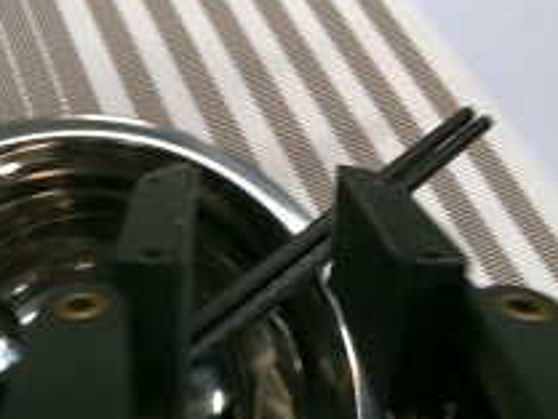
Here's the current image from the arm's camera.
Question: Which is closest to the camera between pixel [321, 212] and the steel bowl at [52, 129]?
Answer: I'd say the steel bowl at [52, 129].

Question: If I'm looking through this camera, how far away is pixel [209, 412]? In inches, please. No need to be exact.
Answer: Looks like 6 inches.

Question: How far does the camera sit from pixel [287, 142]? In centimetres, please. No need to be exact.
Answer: It's about 22 centimetres away.

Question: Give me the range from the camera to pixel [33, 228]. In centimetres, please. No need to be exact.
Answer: Maybe 16 centimetres.

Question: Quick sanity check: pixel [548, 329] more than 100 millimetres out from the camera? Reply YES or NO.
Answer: NO

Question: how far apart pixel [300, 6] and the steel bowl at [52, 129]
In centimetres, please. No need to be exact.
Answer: approx 15 centimetres

